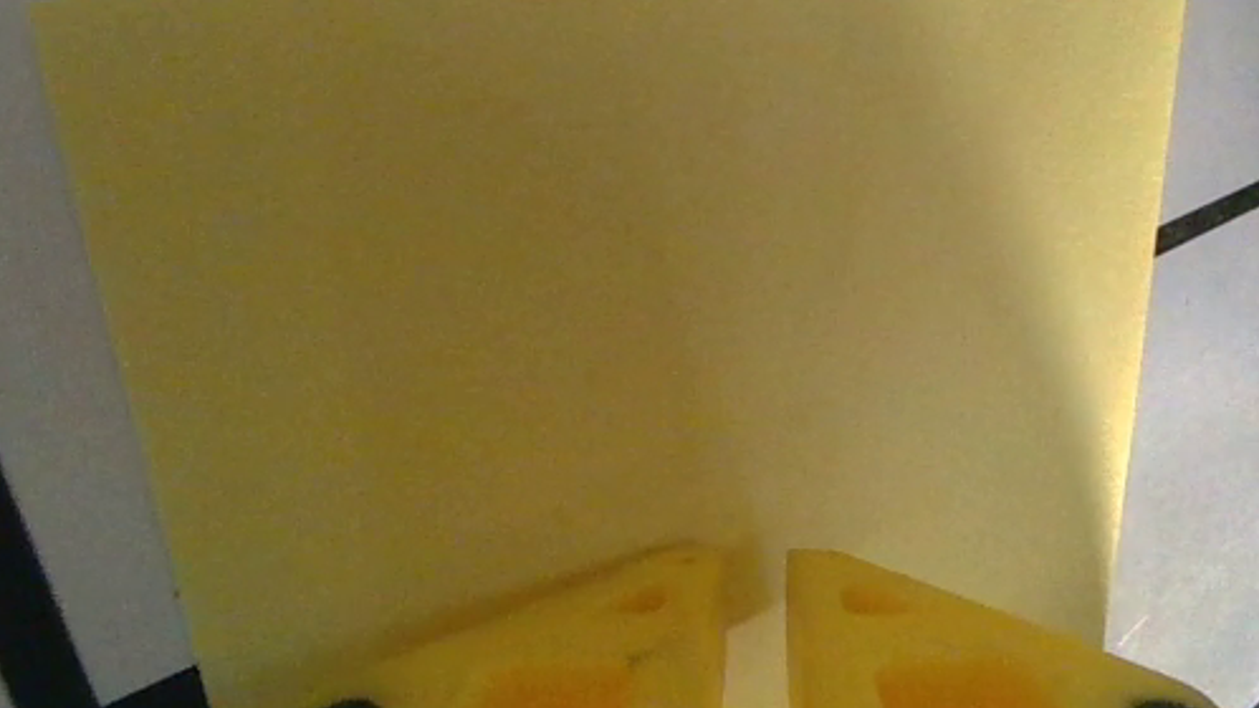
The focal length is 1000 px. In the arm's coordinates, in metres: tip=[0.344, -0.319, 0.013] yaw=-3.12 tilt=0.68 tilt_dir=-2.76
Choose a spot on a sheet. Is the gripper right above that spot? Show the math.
Sheet: pixel (613, 254)
Where the gripper would land: (738, 587)
Offset right in the image ≈ -0.012 m
Offset up in the image ≈ 0.035 m
Image right, in the arm's axes = (cos(yaw), sin(yaw)) = (cos(-3.12), sin(-3.12)) = (-1.000, -0.022)
Image up, in the arm's axes = (-sin(yaw), cos(yaw)) = (0.022, -1.000)
Move = offset right × image right + offset up × image up = -0.012 × (-1.000, -0.022) + 0.035 × (0.022, -1.000) = (0.013, -0.035) m
New position = tip + move = (0.344, -0.319) + (0.013, -0.035) = (0.357, -0.354) m
Length of the move = √(0.013² + (-0.035)²) = 0.037 m
Lined up (within 0.02 m)? 0.037 ≥ 0.02, so no
